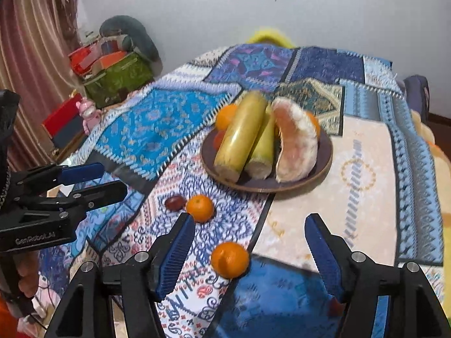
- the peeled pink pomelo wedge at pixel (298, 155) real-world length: 9.6 centimeters
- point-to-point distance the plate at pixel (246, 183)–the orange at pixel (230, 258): 9.3 centimeters
